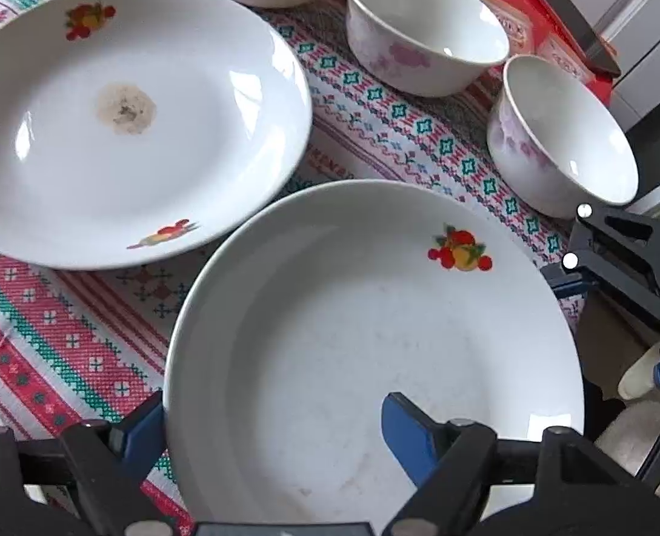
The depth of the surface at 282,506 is 14.4 centimeters.
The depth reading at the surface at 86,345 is 16.0 centimeters.
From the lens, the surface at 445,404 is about 18.5 centimeters away.
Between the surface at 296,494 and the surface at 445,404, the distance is 7.5 centimeters.
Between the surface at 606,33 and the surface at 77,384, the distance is 82.9 centimeters.
